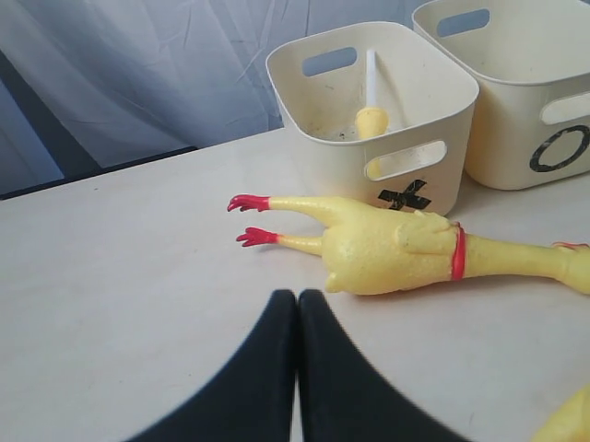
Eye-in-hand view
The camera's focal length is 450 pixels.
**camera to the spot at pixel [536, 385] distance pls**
0.360 metres

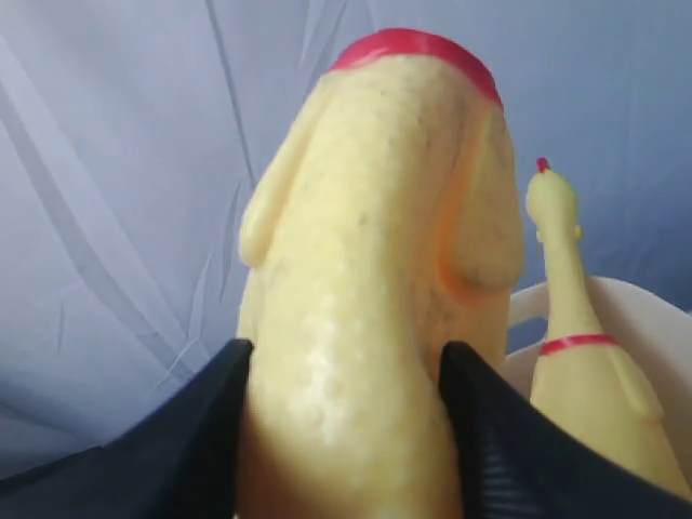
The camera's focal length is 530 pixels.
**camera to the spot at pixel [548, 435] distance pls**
0.080 metres

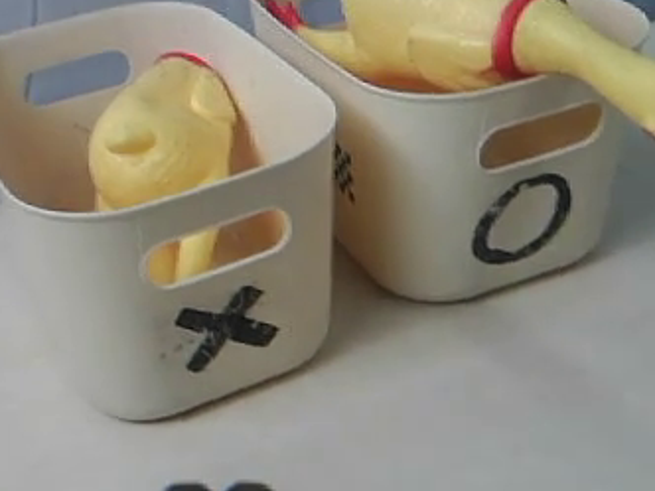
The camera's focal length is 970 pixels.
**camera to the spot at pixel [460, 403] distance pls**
0.533 metres

